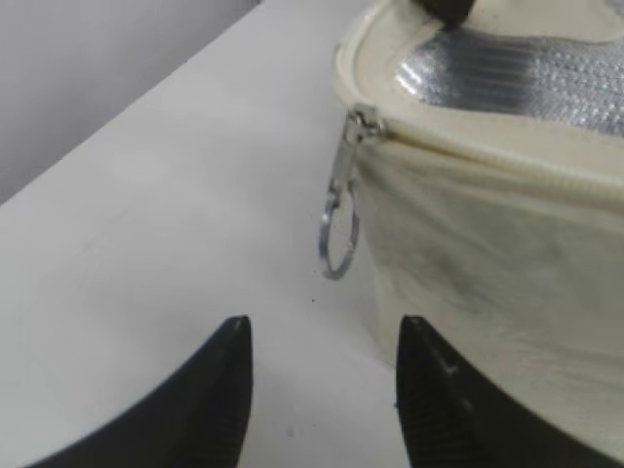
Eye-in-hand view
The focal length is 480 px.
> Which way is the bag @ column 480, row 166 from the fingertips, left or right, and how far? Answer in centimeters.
Right 3.3 cm.
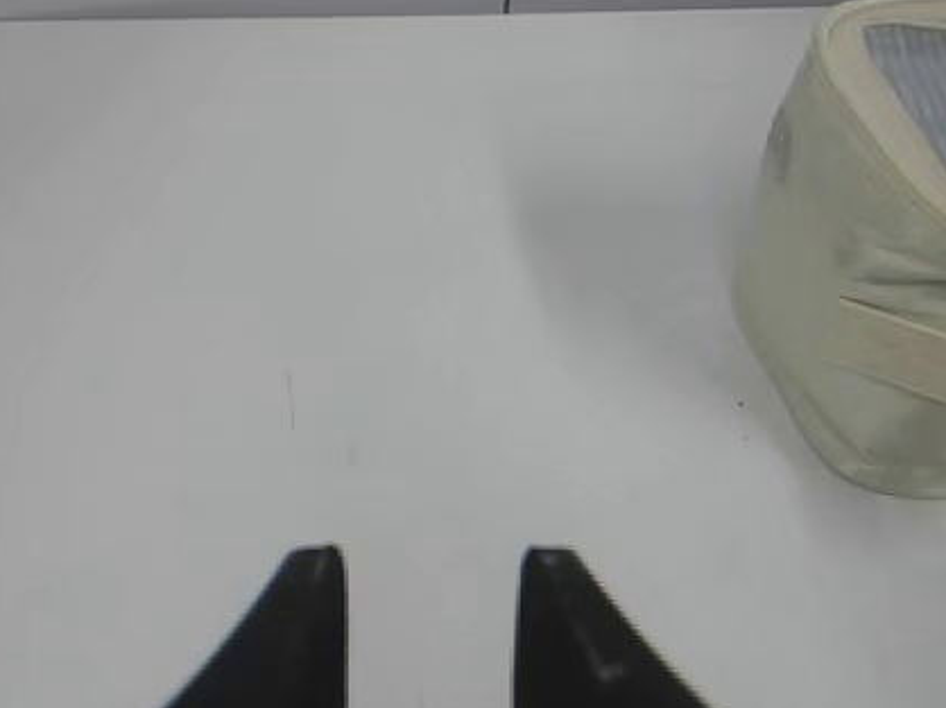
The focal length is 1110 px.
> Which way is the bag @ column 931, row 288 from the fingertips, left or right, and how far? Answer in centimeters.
Right 16.9 cm.
